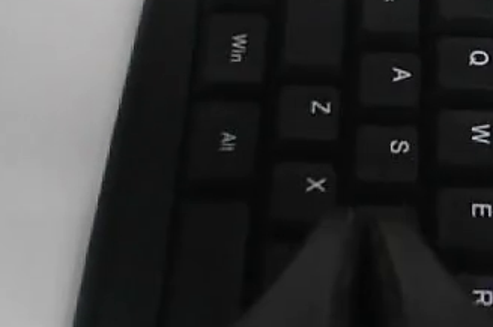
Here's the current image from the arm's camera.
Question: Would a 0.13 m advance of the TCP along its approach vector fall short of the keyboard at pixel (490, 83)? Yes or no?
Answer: No

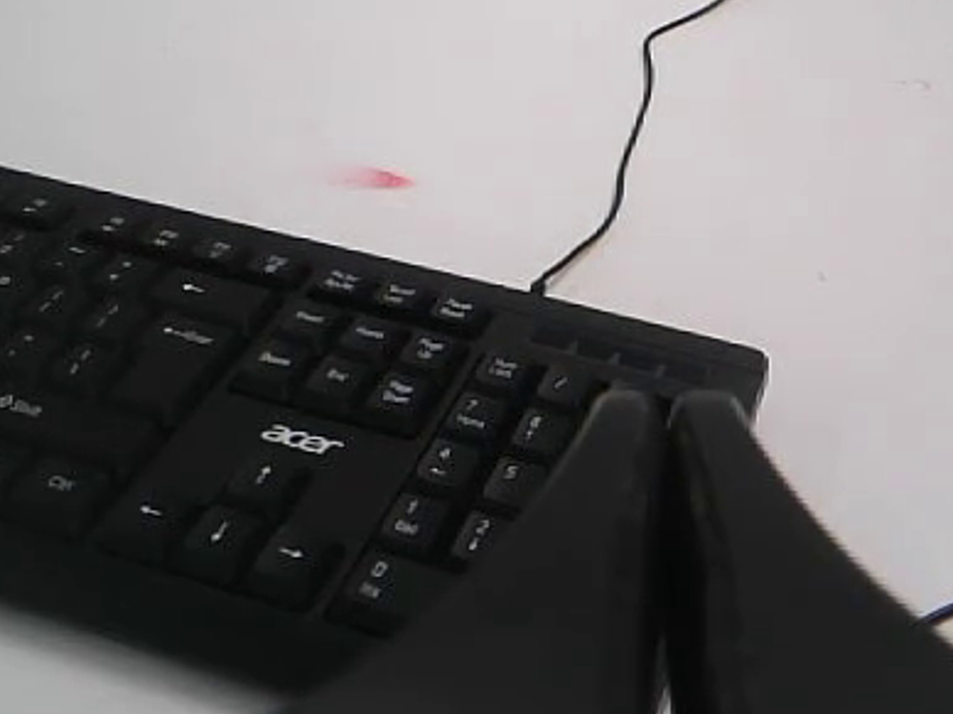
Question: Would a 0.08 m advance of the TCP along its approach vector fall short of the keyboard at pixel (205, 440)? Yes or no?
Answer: Yes

